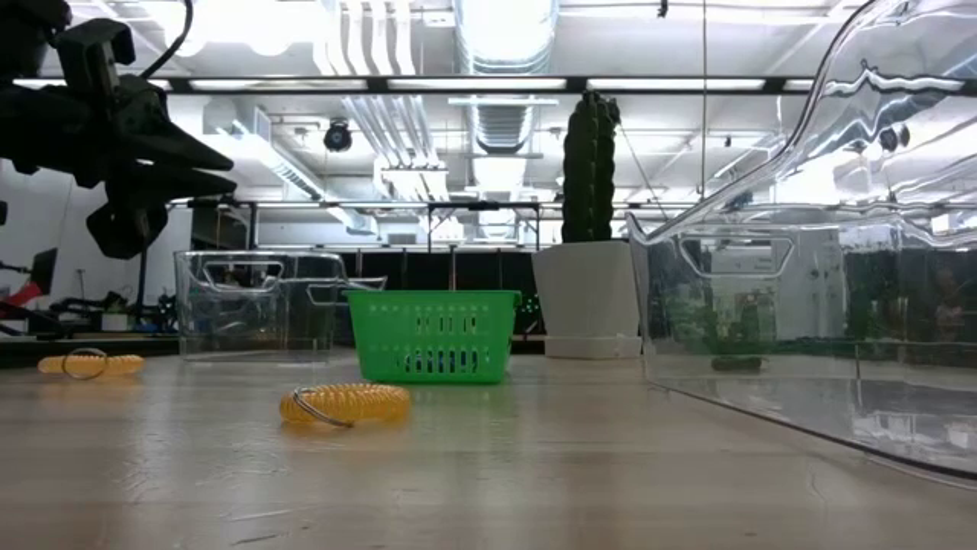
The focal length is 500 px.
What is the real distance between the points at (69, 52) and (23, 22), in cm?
10.6
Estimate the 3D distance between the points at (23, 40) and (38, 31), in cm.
1.4
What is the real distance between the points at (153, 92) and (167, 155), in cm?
9.3
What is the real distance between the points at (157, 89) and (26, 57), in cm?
8.3
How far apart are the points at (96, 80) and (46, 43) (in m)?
0.11
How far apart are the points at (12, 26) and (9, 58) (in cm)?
2.4
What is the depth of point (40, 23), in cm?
37.8
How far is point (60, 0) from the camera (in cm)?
38.8
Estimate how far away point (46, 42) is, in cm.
38.6
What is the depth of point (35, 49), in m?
0.38
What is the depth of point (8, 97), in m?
0.36
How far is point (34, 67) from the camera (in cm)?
39.3
